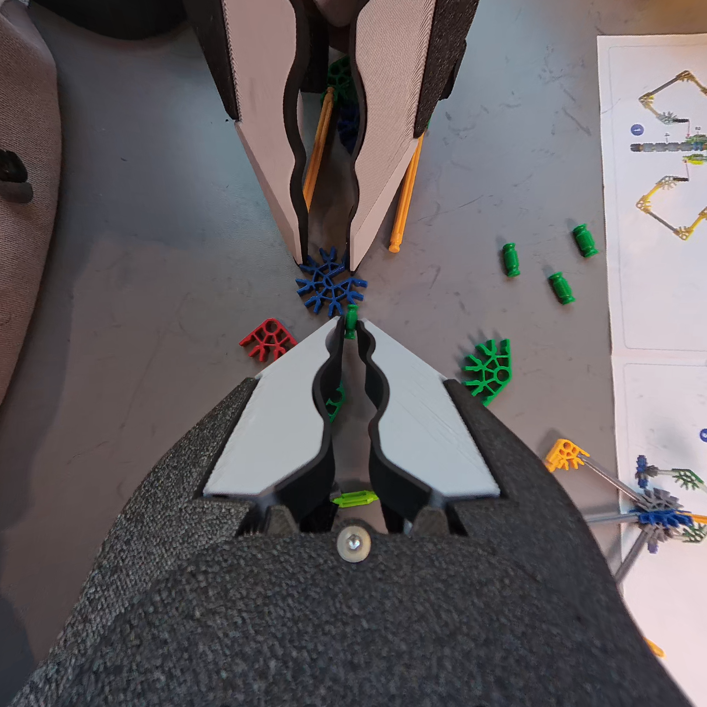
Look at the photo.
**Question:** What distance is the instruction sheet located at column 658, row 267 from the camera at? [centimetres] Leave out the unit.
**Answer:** 16.0

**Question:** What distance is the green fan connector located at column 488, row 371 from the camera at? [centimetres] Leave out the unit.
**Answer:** 15.5

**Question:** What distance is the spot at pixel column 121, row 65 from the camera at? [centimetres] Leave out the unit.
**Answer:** 17.7

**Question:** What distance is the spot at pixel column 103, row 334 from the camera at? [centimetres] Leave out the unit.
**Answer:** 16.2

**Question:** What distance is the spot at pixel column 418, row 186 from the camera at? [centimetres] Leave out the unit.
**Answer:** 16.8

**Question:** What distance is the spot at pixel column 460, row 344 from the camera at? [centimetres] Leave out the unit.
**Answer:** 15.9

